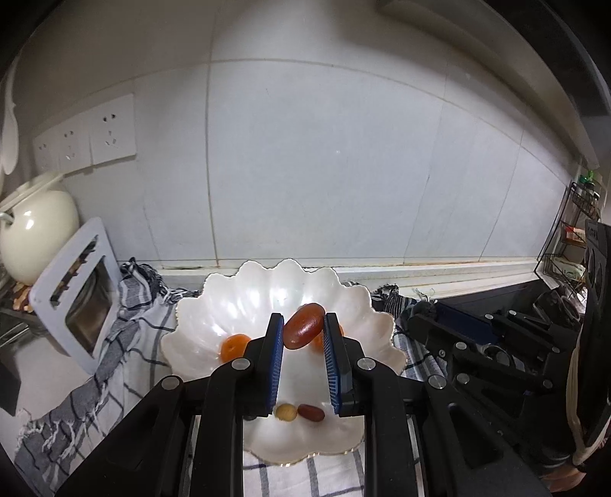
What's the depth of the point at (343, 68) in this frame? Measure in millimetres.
Close to 219 mm.

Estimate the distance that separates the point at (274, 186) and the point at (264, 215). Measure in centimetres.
Best guess: 4.7 cm.

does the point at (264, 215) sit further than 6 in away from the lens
Yes.

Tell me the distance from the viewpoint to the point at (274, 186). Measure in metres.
I'd say 0.310 m.

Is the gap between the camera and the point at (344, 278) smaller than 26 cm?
No.

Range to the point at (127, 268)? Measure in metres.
Maybe 0.298 m.

